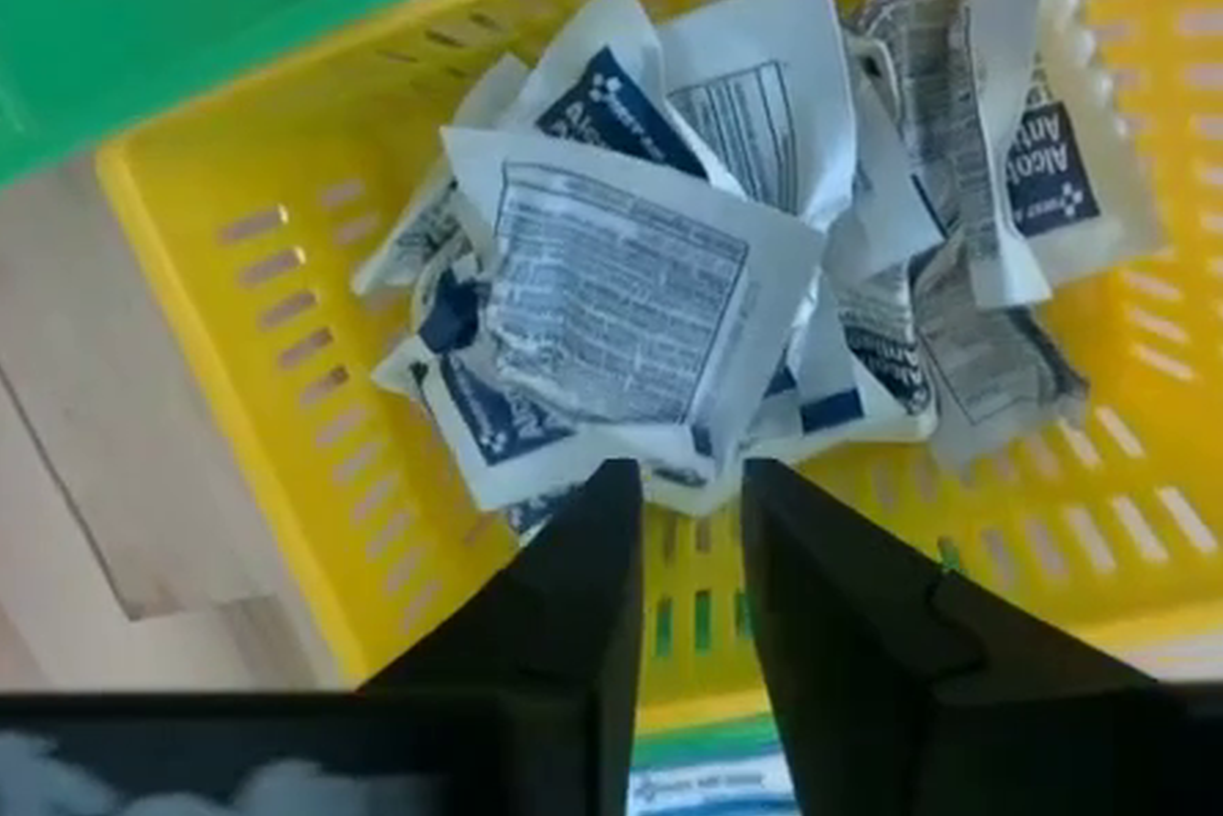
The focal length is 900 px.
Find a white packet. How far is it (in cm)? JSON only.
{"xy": [649, 276], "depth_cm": 12.1}
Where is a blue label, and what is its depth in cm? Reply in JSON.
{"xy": [1053, 204], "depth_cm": 13.7}
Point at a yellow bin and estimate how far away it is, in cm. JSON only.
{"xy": [1174, 520], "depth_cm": 13.9}
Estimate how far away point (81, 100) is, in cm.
17.5
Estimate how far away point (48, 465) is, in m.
0.21
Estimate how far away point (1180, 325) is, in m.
0.14
